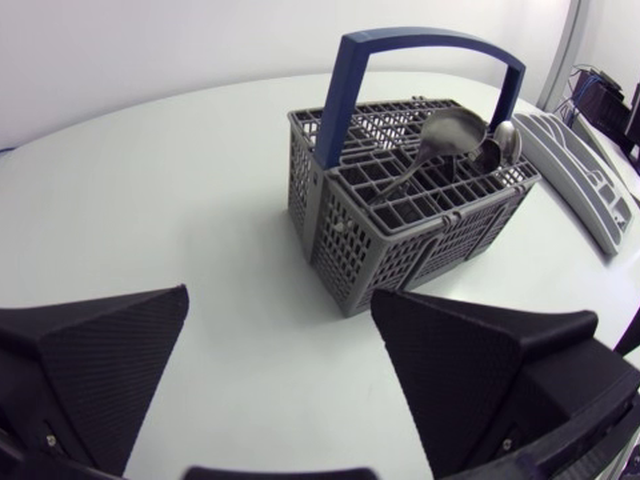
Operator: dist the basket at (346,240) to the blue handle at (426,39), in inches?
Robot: 5.6 in
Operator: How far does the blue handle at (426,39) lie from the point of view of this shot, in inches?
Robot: 5.5 in
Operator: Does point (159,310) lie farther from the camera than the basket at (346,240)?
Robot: no
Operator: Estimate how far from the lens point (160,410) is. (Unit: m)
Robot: 0.186 m
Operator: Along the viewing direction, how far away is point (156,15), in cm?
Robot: 35.6 cm
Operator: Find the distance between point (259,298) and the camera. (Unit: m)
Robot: 0.262 m
